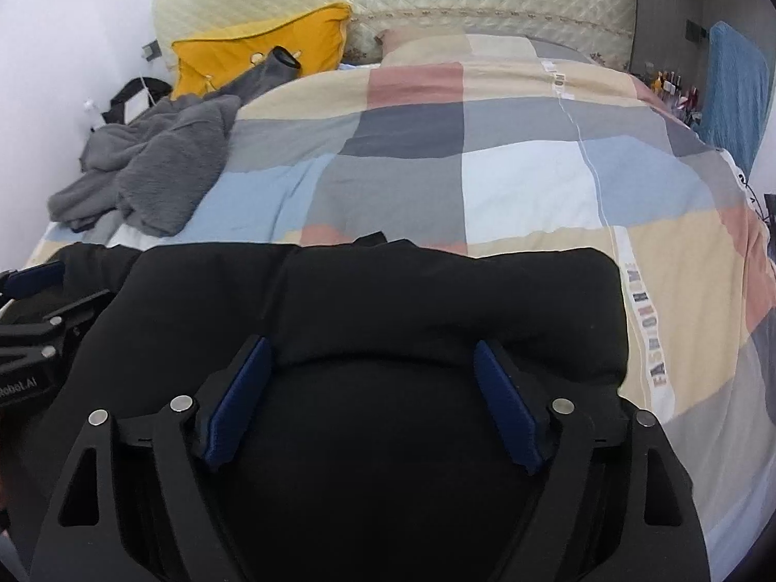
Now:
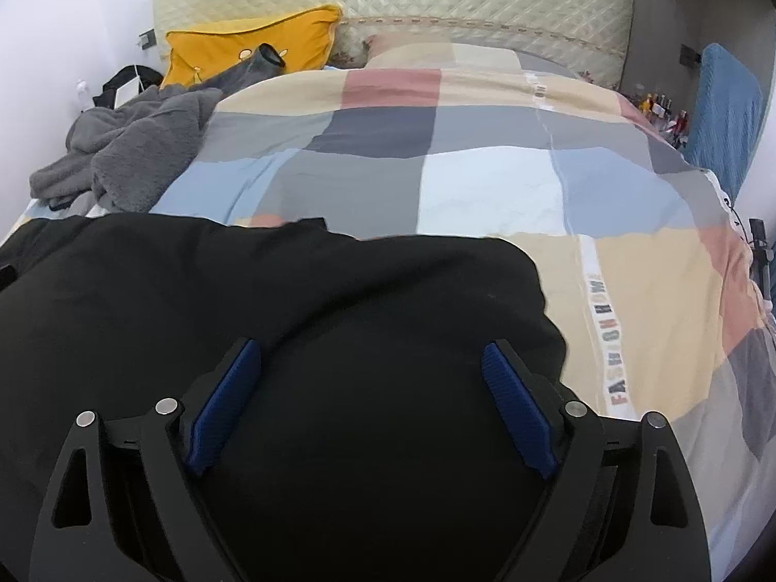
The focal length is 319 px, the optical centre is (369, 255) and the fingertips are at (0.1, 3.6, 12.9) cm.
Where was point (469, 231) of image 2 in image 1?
[514, 230]
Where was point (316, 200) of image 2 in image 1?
[364, 207]
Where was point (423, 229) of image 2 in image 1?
[470, 230]
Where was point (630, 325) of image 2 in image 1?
[665, 310]
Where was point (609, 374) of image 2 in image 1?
[650, 358]
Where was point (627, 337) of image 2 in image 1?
[663, 322]
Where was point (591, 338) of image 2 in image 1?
[632, 325]
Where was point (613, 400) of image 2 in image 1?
[655, 382]
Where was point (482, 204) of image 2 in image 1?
[522, 201]
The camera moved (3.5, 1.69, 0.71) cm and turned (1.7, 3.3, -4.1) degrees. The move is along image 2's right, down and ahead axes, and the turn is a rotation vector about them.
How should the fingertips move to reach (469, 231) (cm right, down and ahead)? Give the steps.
In image 1: (514, 230)
Lens distortion: too large to triangulate
Depth by eye ≈ 32.0 cm
Right of the camera ≈ 10.4 cm
Down from the camera ≈ -2.5 cm
From the fingertips = (right, down, depth) - fingertips = (10.4, -2.5, 32.0) - (0.1, 3.6, 12.9) = (10.3, -6.1, 19.1) cm
Between the fingers? no
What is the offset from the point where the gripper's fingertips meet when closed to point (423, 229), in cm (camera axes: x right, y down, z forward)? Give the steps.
In image 1: (470, 230)
Lens distortion: too large to triangulate
Depth by eye ≈ 32.9 cm
Right of the camera = (x - centre x) × depth / focal length = (423 - 369) × 32.9 / 319 = 5.6 cm
Down from the camera = (y - centre y) × depth / focal length = (229 - 255) × 32.9 / 319 = -2.7 cm
From the fingertips = (right, down, depth) - fingertips = (5.6, -2.7, 32.9) - (0.1, 3.6, 12.9) = (5.5, -6.3, 20.0) cm
Between the fingers? no
